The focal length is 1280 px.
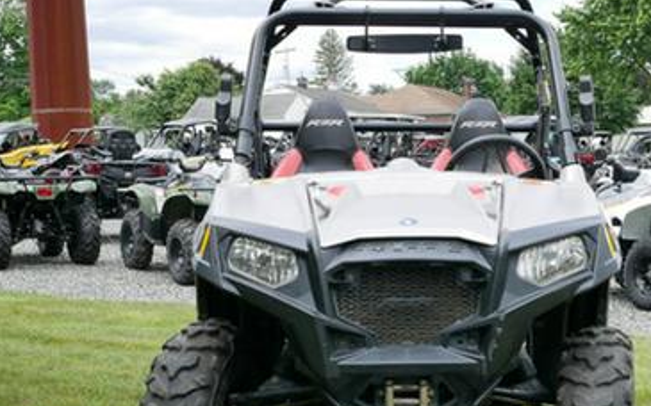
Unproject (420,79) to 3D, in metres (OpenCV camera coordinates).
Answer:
(0.77, -1.00, 10.38)

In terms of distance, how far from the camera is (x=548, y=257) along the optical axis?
3.92 m

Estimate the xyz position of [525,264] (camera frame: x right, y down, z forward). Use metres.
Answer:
(0.60, 0.19, 3.85)

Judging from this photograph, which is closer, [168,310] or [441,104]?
[441,104]

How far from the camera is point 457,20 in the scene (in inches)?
206

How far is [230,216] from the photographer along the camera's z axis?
4168 mm

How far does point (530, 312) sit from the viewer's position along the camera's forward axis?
12.6 feet

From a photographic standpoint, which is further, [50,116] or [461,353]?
[50,116]

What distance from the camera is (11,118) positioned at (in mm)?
75515

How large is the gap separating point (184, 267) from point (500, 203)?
9.33 m

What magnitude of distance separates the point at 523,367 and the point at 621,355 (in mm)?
561

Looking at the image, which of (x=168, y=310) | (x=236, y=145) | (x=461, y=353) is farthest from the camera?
(x=168, y=310)

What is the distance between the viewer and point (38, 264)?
1574cm

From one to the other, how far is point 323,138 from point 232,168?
0.41 meters

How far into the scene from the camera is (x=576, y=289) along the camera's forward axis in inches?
155

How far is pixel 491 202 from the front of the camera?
13.3 ft

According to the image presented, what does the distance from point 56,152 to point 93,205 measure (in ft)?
14.9

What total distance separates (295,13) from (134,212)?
10.3 metres

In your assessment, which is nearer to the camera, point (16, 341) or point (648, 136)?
point (16, 341)

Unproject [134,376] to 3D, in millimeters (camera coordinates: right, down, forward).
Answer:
(-1109, 1013, 7509)

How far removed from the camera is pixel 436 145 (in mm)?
7221

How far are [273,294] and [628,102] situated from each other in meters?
49.9

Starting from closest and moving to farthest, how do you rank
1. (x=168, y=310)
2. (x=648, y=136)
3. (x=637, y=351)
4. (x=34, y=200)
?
1. (x=637, y=351)
2. (x=168, y=310)
3. (x=34, y=200)
4. (x=648, y=136)
